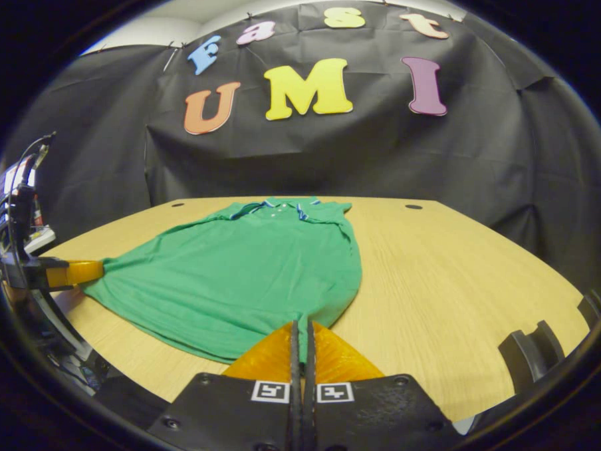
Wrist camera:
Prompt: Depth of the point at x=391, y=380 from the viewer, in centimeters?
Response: Along the camera's viewing axis, the point at x=391, y=380 is 5.8 centimeters out.

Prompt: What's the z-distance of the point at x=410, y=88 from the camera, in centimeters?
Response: The point at x=410, y=88 has a depth from the camera of 53.9 centimeters.

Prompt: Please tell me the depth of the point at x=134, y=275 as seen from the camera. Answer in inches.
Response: The point at x=134, y=275 is at a depth of 9.4 inches.

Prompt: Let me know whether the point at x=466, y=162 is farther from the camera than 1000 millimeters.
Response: No.

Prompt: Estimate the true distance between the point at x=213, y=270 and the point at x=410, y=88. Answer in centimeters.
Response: The straight-line distance between the point at x=213, y=270 and the point at x=410, y=88 is 86.5 centimeters.

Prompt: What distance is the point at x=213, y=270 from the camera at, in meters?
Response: The camera is separated from the point at x=213, y=270 by 0.267 meters.

